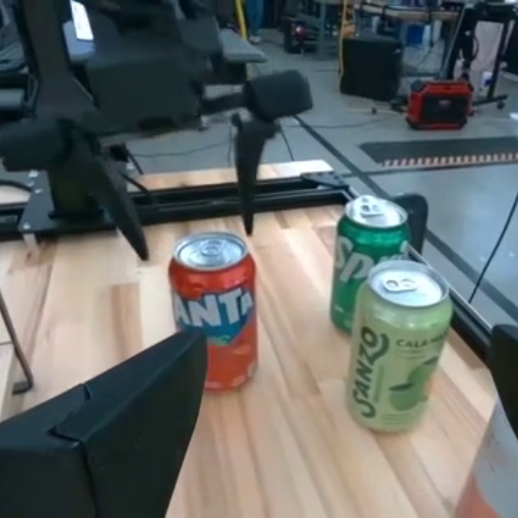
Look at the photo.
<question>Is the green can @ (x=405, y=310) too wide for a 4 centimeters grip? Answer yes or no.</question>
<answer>Yes</answer>
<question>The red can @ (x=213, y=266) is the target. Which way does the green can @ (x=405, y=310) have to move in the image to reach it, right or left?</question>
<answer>left</answer>
